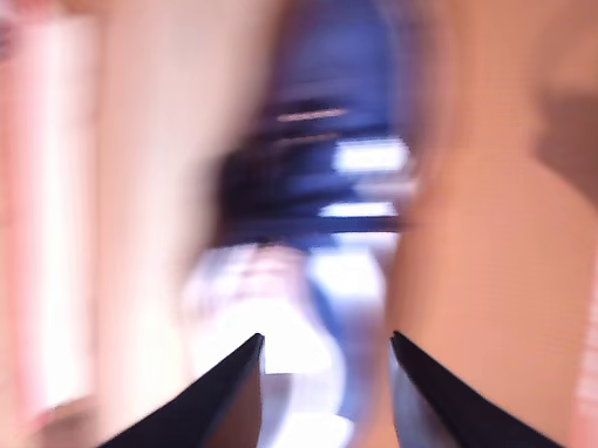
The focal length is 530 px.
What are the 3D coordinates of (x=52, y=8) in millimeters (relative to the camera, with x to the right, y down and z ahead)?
(-181, -158, 403)

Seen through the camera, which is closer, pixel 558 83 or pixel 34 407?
pixel 558 83

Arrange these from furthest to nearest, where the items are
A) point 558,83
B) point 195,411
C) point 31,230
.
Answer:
point 31,230
point 558,83
point 195,411

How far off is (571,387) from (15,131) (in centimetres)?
46.8

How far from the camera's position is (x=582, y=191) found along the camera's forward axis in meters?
0.25

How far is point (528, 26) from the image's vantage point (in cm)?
25.4

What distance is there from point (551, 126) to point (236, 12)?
6.90 inches

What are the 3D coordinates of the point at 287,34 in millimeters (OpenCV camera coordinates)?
(-6, -105, 298)

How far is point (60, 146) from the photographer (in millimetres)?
414

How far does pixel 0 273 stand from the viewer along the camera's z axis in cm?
50.5

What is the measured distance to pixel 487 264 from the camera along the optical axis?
0.27 meters

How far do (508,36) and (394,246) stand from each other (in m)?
0.12

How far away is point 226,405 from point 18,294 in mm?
467

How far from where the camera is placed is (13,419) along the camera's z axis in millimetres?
510

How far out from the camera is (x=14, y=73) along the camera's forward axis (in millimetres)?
475

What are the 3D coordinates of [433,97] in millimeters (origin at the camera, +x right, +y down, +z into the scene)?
(71, -67, 281)

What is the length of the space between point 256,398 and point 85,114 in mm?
336

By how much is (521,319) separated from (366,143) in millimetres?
119

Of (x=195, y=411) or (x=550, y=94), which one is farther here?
(x=550, y=94)

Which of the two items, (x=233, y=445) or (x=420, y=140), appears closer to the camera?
(x=233, y=445)

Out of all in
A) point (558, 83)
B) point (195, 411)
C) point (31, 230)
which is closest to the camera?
point (195, 411)

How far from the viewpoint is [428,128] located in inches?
11.13

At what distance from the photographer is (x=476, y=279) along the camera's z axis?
0.28m
